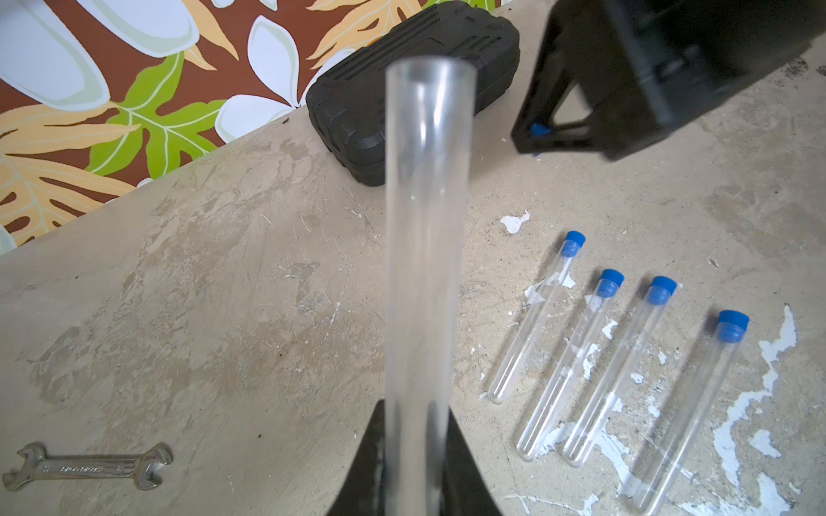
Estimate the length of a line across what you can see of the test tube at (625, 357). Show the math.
Real size ≈ 15.9 cm
Edge pixels: (570, 464), (667, 277)
Apparent size = √((667 − 570)² + (464 − 277)²) = 211 px
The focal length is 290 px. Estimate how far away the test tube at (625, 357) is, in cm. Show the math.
Distance from the camera = focal length × real size ÷ apparent size = 290 × 15.9 ÷ 211 = 21.9 cm
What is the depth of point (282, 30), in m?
0.372
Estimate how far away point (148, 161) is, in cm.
39.6
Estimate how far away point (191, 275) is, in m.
0.319
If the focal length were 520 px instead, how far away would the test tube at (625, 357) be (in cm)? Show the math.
Distance from the camera = focal length × real size ÷ apparent size = 520 × 15.9 ÷ 211 = 39.2 cm
